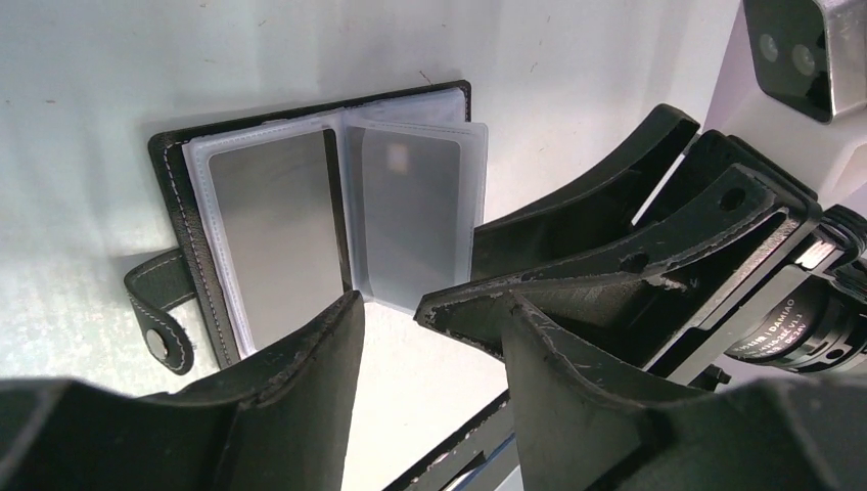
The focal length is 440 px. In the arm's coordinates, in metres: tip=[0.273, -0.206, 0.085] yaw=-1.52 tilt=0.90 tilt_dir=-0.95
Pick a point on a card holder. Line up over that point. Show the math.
Card holder: at (323, 196)
Spot straight below the gripper: (307, 236)
Error right in the picture ≈ 0.010 m
Error up in the picture ≈ 0.017 m
Picture right, in the arm's axes = (cos(yaw), sin(yaw)) = (cos(-1.52), sin(-1.52)) = (0.051, -0.999)
Picture up, in the arm's axes = (-sin(yaw), cos(yaw)) = (0.999, 0.051)
Move = error right × picture right + error up × picture up = 0.010 × (0.051, -0.999) + 0.017 × (0.999, 0.051) = (0.017, -0.009) m
Goal = tip + move = (0.273, -0.206) + (0.017, -0.009) = (0.290, -0.215) m
Distance to move = √(0.017² + (-0.009)²) = 0.019 m
Lined up already (within 0.02 m)? 0.019 < 0.02, so yes
